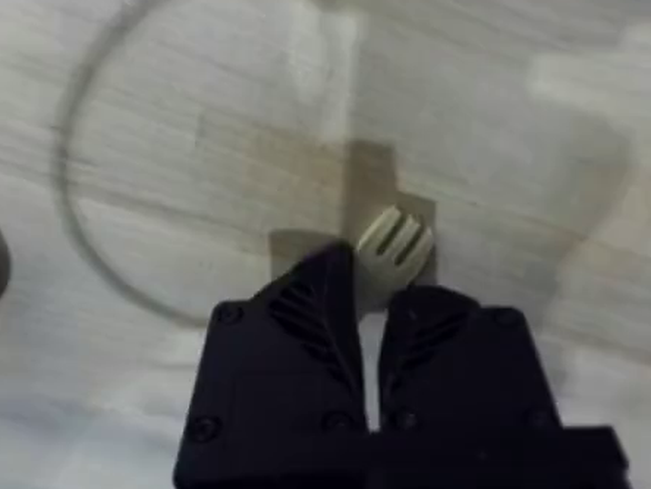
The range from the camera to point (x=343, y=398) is 136 millimeters.
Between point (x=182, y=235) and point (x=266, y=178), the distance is 39 millimeters.
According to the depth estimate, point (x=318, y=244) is 202 millimeters from the camera.
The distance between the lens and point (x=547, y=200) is 193 millimeters.
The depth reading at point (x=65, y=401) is 235 millimeters.
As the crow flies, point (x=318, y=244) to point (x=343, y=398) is 77 millimeters.
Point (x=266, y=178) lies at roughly 192 millimeters from the camera.
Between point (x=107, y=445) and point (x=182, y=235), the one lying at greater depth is point (x=107, y=445).
